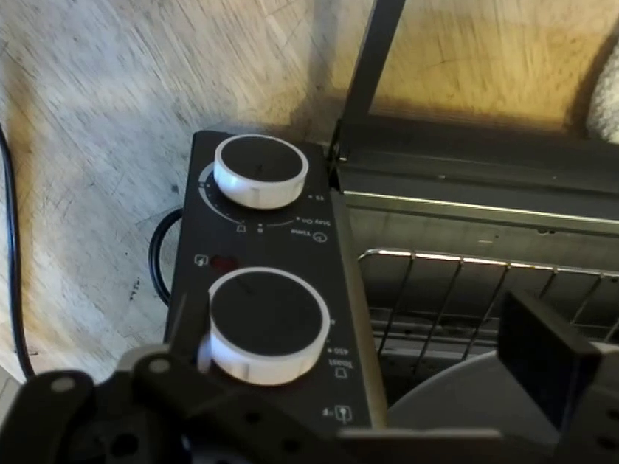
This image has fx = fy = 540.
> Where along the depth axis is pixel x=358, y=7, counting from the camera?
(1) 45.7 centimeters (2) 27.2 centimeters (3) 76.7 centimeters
2
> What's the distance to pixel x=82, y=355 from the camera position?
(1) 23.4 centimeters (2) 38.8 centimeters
2
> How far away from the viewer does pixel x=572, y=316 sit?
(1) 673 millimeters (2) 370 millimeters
2
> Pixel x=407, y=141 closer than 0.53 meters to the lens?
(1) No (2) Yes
2
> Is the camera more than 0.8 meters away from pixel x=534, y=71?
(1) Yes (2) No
2
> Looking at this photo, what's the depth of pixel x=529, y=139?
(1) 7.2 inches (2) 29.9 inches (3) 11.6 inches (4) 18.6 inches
3
